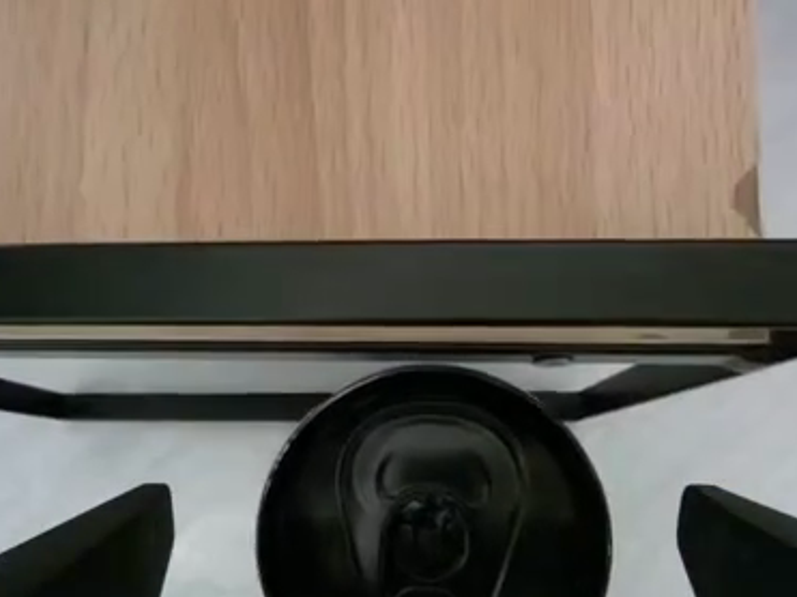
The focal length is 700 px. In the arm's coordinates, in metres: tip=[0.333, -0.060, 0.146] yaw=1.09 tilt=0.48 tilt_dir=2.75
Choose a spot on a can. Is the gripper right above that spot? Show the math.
Can: pixel (432, 540)
Where the gripper would land: (420, 512)
Gap right in the picture: about 0.002 m
Gap up in the picture: about -0.004 m
Picture right, in the arm's axes = (cos(yaw), sin(yaw)) = (cos(1.09), sin(1.09)) = (0.462, 0.887)
Picture up, in the arm's axes = (-sin(yaw), cos(yaw)) = (-0.887, 0.462)
Move = gap right * picture right + gap up * picture up = 0.002 * (0.462, 0.887) + (-0.004) * (-0.887, 0.462) = (0.004, 0.000) m
New position = tip + move = (0.333, -0.060) + (0.004, 0.000) = (0.337, -0.060) m
Length of the move = sqrt(0.004^2 + 0.000^2) = 0.004 m
Lined up (within 0.02 m)? 0.004 < 0.02, so yes
